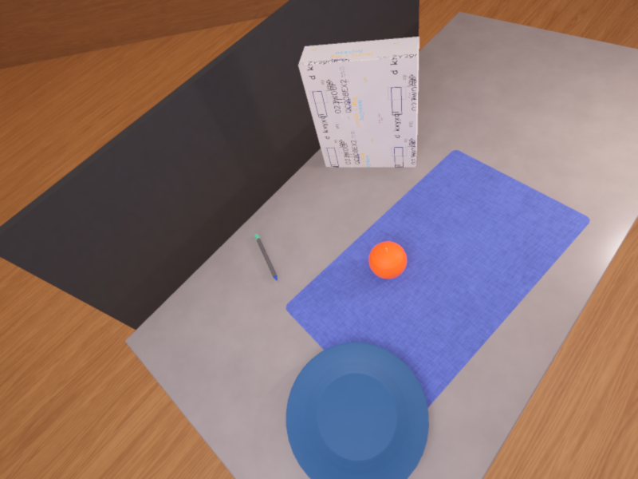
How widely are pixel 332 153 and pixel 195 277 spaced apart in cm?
40.0

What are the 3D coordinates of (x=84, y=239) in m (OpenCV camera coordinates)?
(-0.458, -0.001, 0.738)

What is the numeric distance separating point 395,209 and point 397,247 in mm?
138

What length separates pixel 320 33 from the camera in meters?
0.937

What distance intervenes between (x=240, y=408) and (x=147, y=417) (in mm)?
897

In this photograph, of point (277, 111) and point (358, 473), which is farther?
point (277, 111)

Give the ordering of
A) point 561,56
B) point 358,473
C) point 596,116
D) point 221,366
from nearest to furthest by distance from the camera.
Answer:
point 358,473 → point 221,366 → point 596,116 → point 561,56

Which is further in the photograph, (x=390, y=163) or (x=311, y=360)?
(x=390, y=163)

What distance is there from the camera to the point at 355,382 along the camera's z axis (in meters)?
0.619

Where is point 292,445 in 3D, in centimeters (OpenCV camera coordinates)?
(-4.1, 31.1, 57.4)

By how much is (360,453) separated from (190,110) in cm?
69.8

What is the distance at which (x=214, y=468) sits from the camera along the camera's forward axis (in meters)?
1.199

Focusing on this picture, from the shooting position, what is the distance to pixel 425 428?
551 millimetres

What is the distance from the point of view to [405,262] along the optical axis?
0.675m

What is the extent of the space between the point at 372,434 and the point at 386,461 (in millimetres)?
41

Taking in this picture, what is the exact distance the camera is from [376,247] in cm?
68.3

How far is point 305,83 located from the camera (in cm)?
69.9

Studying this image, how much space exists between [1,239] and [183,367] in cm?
37.2

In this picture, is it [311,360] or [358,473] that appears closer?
[358,473]

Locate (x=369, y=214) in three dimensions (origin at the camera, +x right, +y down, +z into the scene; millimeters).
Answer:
(106, -53, 793)

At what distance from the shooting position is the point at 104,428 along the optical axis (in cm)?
133.8

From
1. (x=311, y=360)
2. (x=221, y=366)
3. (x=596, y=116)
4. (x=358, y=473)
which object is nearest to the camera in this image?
(x=358, y=473)

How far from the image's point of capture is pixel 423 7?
2310mm
